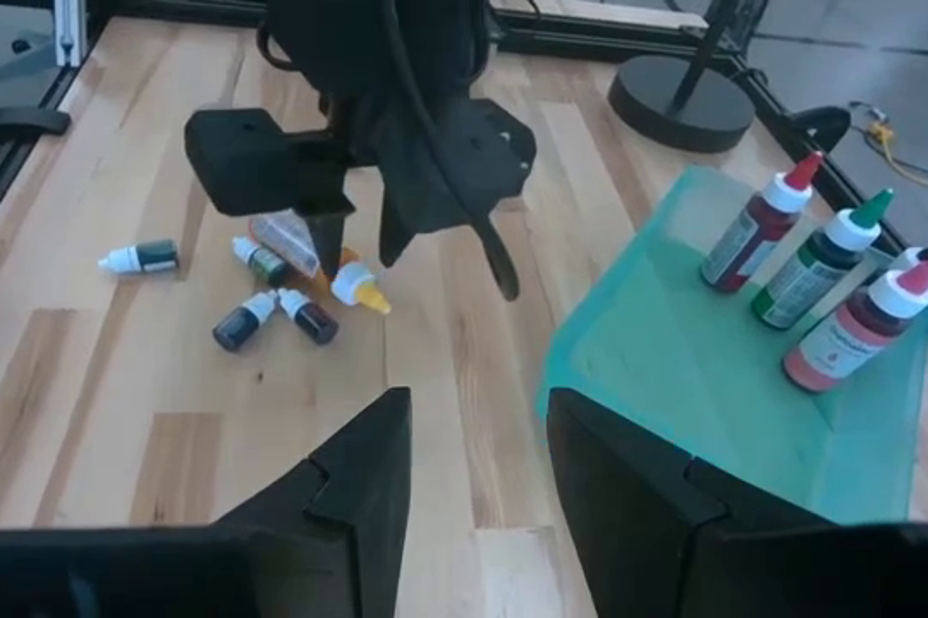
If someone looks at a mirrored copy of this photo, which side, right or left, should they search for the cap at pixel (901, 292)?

left

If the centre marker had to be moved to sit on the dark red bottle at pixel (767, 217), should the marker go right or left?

right

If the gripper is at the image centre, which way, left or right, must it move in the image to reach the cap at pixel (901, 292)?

right

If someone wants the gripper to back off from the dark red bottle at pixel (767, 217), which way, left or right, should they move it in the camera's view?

left

